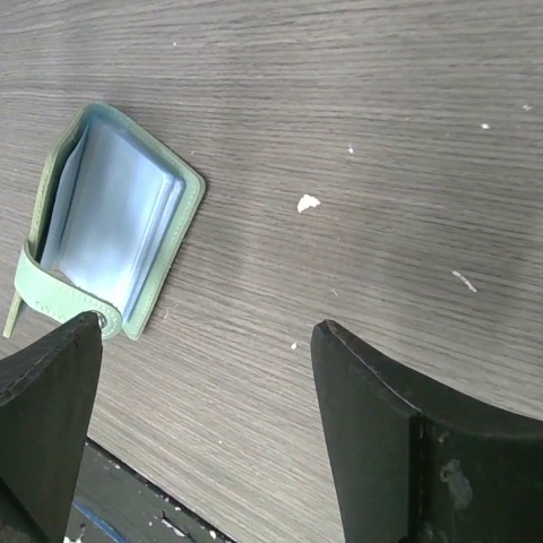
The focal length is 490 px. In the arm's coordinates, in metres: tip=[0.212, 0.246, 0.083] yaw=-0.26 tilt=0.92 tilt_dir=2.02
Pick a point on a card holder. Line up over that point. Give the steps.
Card holder: at (121, 191)
Where the gripper would land: (320, 284)
Gap right in the image ~ -0.101 m
Gap up in the image ~ 0.034 m
Image right, in the arm's axes = (cos(yaw), sin(yaw)) = (cos(-0.26), sin(-0.26)) = (0.966, -0.257)
Image up, in the arm's axes = (-sin(yaw), cos(yaw)) = (0.257, 0.966)
Move = gap right * image right + gap up * image up = -0.101 * (0.966, -0.257) + 0.034 * (0.257, 0.966) = (-0.089, 0.059) m
Goal = tip + move = (0.212, 0.246) + (-0.089, 0.059) = (0.123, 0.305) m
Distance to move = sqrt((-0.089)**2 + 0.059**2) = 0.107 m
Already lined up (within 0.02 m)? 0.107 >= 0.02, so no
